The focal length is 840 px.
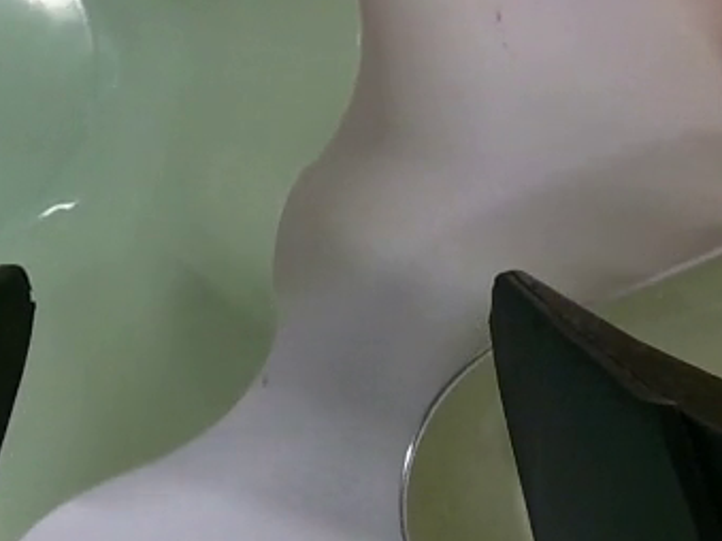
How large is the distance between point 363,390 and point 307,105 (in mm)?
98

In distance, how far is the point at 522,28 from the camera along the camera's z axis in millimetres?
217

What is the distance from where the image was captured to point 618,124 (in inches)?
8.79

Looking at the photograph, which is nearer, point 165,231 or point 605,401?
point 605,401

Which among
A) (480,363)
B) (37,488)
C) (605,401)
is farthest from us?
(480,363)

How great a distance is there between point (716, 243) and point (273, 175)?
0.129 m

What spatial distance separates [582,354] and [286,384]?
140 mm

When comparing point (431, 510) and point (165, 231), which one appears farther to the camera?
point (431, 510)

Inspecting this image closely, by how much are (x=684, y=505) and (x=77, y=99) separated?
18.4cm

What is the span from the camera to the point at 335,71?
0.535 ft

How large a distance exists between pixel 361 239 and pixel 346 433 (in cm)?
5.5

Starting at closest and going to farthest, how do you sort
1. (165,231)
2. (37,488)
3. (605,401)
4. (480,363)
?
(605,401) → (37,488) → (165,231) → (480,363)

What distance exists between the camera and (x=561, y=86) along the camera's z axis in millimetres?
220

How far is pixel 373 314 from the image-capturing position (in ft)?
0.762

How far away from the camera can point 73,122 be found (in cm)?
21.7

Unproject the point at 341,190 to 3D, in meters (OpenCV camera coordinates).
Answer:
(-0.005, -0.022, 0.224)

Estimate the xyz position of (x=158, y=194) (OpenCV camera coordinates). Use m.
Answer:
(-0.054, -0.020, 0.218)

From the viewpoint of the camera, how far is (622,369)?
10.0 cm

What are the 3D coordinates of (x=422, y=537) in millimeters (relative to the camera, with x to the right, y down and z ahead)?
(16, 70, 230)

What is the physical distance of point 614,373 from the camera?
99 millimetres

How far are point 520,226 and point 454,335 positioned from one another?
0.035m

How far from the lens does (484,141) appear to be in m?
0.223

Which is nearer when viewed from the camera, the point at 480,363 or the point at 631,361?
the point at 631,361
